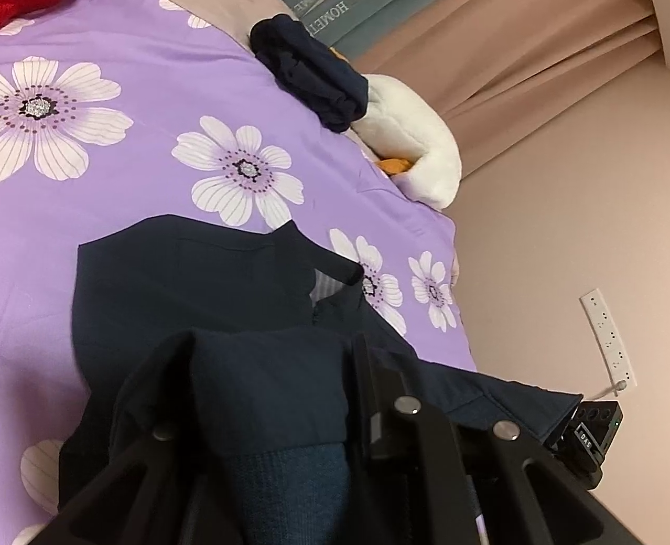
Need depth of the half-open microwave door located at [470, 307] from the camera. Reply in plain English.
I don't see any half-open microwave door in this image.
